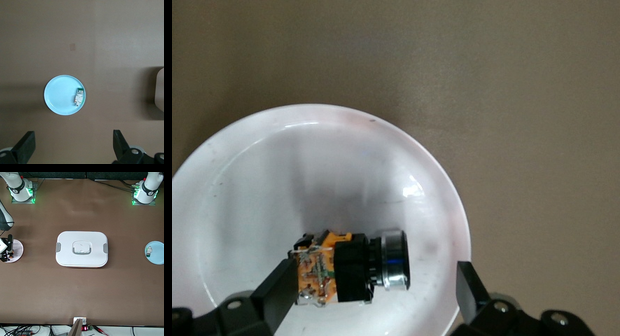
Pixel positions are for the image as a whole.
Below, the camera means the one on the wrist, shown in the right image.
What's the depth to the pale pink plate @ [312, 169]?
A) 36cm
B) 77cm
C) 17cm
C
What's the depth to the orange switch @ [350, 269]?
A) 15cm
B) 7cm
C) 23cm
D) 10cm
A
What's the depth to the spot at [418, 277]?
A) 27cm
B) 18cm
B
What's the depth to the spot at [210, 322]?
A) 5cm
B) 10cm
B
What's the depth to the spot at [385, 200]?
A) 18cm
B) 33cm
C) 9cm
A
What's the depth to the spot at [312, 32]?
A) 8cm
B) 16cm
B
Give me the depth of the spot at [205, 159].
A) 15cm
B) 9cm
A
